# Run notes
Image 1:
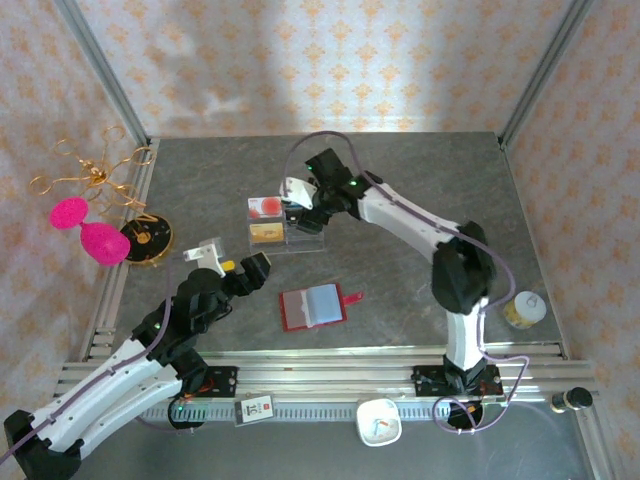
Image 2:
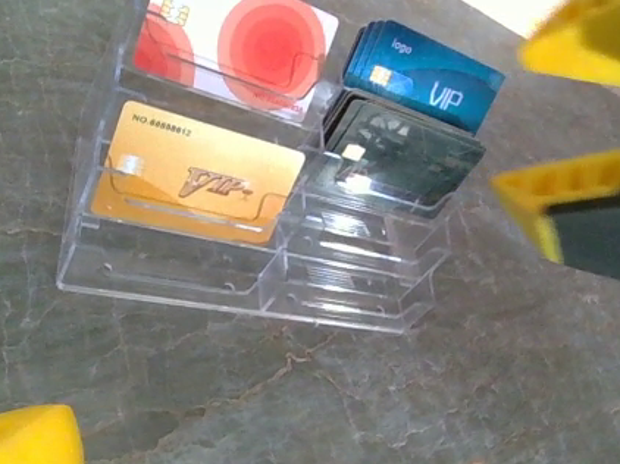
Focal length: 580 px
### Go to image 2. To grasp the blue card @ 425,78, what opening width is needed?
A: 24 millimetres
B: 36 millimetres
B: 36 millimetres

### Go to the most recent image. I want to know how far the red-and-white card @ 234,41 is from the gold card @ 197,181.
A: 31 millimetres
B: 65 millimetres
B: 65 millimetres

